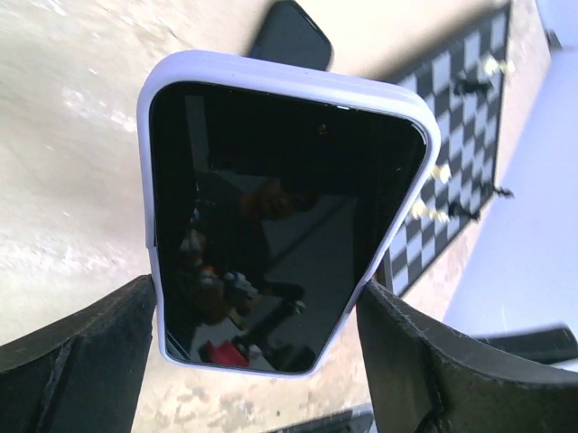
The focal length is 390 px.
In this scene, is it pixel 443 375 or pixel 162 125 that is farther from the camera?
pixel 162 125

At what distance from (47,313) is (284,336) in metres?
0.179

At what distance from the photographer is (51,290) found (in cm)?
24.0

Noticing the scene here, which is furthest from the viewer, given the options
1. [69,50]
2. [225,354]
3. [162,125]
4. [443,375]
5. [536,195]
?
[536,195]

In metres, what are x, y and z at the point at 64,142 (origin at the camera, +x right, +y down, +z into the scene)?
(-0.131, -0.043, 0.220)

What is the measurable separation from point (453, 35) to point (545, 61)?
16.30 inches

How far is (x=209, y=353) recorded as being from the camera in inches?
6.19

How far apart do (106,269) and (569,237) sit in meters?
0.759

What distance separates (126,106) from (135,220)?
0.077 meters

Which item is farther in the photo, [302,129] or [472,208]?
[472,208]

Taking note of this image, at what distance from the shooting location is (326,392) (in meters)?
0.535

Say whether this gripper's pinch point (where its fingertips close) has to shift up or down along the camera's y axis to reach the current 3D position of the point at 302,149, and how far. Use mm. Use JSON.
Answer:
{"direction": "up", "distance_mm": 42}

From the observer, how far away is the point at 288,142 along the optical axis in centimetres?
9.6

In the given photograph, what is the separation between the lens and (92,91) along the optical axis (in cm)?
22.3

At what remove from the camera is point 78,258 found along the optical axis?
0.246 meters

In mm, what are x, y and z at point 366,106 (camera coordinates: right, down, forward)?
(18, -25, 91)

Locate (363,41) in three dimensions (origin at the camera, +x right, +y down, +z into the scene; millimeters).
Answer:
(70, -165, 370)

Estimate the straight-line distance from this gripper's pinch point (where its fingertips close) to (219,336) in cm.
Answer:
2.5

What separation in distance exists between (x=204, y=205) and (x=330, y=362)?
45.7cm

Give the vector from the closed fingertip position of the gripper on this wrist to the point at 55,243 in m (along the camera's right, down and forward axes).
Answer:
(-0.131, -0.009, 0.085)

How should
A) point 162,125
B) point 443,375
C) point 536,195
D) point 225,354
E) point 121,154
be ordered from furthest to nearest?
1. point 536,195
2. point 121,154
3. point 225,354
4. point 162,125
5. point 443,375

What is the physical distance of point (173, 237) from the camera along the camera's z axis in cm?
11.7

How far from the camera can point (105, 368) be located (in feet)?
0.320

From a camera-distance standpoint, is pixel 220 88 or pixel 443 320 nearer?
pixel 220 88

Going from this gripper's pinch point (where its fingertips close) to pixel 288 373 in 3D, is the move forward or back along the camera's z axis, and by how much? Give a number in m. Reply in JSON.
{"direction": "forward", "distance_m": 0.022}

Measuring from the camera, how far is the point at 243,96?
0.088m

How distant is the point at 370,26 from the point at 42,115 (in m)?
0.296
